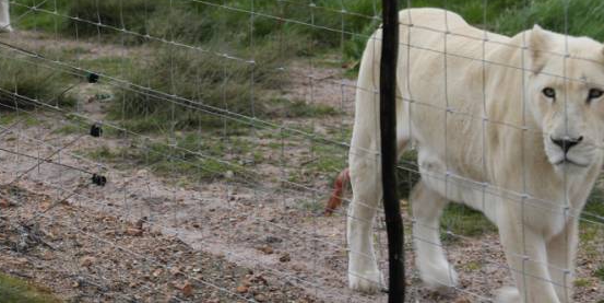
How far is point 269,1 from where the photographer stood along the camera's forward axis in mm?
11335

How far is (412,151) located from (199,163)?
53.3 inches

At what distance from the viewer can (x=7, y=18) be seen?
37.6 ft

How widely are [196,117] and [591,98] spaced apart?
3.93 metres

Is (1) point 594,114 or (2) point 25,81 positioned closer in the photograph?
(1) point 594,114

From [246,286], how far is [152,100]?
121 inches

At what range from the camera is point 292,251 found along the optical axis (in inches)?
257

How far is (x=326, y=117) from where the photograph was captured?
8.91 m

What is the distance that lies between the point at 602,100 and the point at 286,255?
1945 mm

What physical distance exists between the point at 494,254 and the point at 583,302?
65 centimetres

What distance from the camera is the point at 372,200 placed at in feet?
19.8

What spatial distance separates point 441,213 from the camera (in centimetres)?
651

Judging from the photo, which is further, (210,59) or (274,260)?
(210,59)

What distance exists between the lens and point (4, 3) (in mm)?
11738

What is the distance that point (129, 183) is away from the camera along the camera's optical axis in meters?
7.39

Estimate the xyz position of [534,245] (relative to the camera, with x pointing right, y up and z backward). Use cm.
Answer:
(89, -36, -533)

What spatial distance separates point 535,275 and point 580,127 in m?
0.64

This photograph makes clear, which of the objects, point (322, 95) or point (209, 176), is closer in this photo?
point (209, 176)

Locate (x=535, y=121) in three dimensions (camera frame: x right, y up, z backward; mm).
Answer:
(875, 111, -5192)

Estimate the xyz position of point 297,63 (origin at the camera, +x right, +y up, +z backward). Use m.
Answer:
(-0.03, 0.65, -10.15)

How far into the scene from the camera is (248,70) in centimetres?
945

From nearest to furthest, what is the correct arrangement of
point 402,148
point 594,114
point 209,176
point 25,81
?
point 594,114 → point 402,148 → point 209,176 → point 25,81

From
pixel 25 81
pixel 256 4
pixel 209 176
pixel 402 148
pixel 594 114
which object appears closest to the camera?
pixel 594 114
